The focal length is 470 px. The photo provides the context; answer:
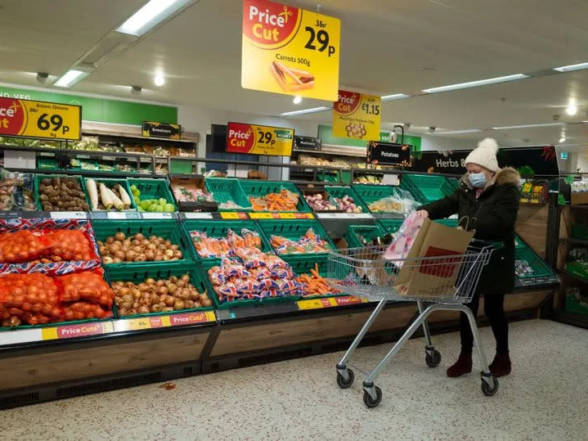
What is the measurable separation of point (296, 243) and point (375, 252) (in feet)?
4.00

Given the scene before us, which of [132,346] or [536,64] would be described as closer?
[132,346]

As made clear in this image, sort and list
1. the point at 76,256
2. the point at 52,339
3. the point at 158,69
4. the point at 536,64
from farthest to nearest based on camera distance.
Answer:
the point at 158,69 > the point at 536,64 > the point at 76,256 > the point at 52,339

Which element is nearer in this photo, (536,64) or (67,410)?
(67,410)

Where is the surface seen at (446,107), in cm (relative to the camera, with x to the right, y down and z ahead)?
(363, -270, 1132)

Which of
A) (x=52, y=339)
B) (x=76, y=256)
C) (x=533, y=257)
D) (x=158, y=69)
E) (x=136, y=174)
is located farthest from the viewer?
(x=158, y=69)

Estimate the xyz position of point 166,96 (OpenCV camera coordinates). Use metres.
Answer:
(-3.19, -3.09, 11.85)

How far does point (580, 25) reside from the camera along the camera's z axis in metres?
5.17

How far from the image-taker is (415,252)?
2.77 metres

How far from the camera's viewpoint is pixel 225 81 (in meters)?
9.44

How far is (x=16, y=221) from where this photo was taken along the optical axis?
319cm

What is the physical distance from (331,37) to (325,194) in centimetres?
157

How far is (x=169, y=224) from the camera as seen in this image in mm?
3784

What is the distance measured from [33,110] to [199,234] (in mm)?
4172

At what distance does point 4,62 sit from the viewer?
8590mm

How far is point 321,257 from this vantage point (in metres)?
4.06

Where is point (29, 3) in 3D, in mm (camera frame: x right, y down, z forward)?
(-2973, -2432, 5319)

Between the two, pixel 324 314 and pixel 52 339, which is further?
pixel 324 314

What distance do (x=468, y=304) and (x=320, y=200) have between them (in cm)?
169

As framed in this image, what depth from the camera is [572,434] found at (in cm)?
278

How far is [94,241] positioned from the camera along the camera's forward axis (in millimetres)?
3320

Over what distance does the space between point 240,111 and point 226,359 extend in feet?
38.2

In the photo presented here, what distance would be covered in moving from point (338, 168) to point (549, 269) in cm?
259
